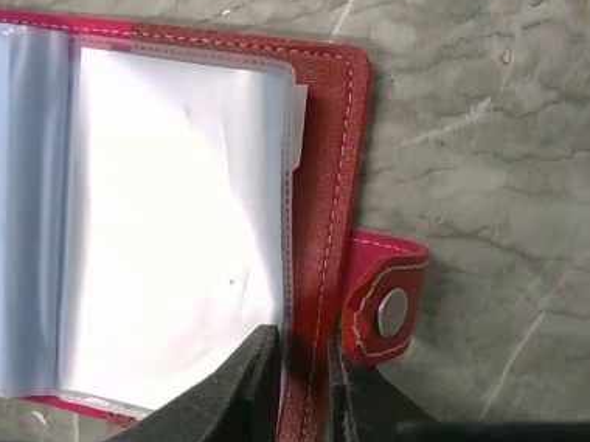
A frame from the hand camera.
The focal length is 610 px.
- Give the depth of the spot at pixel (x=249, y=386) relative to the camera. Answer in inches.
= 4.1
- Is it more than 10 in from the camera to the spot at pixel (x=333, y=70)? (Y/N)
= N.
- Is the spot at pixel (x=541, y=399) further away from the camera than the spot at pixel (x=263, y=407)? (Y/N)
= Y.
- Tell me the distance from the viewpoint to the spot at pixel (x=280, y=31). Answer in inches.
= 5.8
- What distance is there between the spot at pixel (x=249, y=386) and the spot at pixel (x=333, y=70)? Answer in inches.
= 3.0
